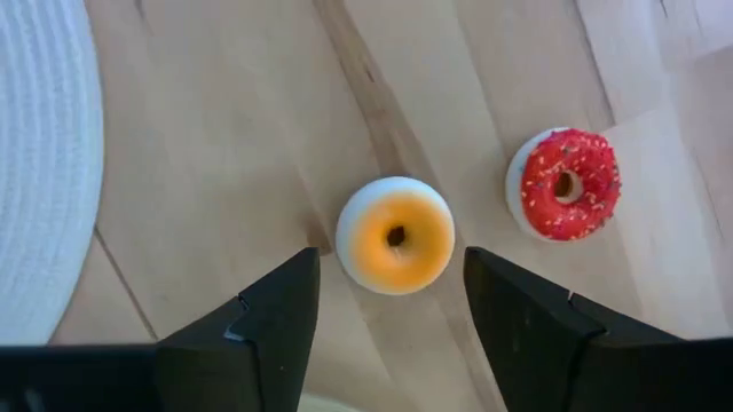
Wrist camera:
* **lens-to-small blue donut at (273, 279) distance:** No small blue donut visible.
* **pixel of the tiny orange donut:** (394, 234)
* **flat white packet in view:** False.
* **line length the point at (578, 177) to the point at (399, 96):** 8 cm.
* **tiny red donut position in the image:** (564, 184)
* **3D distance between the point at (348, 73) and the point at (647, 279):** 18 cm.
